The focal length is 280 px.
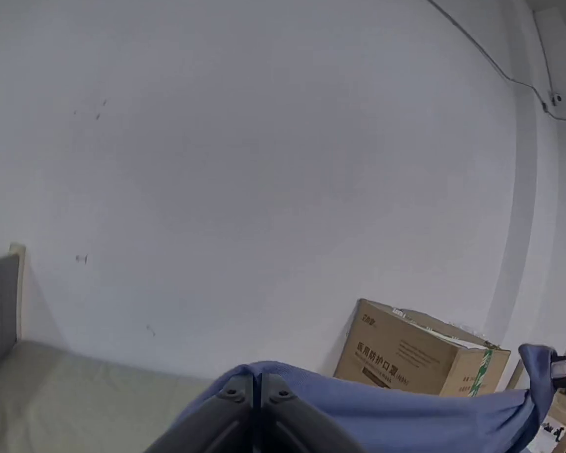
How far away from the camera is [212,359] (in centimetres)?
108.6

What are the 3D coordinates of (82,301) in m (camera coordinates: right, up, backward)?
(-0.791, -0.283, -0.886)

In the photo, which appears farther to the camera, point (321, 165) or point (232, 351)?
point (321, 165)

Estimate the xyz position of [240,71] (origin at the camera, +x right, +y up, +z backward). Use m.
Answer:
(-0.165, 0.663, -1.073)

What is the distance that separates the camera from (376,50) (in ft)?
4.304

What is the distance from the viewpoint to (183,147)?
1.012m

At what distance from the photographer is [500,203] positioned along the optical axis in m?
1.812

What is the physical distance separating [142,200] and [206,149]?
31.5cm

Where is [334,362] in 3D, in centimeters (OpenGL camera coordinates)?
(27.6, -69.2, -131.5)

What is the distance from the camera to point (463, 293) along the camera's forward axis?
66.32 inches

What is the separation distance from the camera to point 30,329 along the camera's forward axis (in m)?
0.788

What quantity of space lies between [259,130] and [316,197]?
374 mm

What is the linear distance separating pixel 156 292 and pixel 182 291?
103mm

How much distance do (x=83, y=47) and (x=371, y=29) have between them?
56.81 inches

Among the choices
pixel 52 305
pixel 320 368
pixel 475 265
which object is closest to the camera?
pixel 52 305

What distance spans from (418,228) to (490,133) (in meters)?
1.142

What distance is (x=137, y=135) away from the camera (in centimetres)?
94.6

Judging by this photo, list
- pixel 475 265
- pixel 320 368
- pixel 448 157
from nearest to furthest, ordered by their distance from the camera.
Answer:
1. pixel 320 368
2. pixel 448 157
3. pixel 475 265

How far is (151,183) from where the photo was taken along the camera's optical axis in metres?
0.978

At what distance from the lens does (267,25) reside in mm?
1101

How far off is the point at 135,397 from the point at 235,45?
145.1cm

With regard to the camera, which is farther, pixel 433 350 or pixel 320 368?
pixel 320 368

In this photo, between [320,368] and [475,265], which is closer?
[320,368]
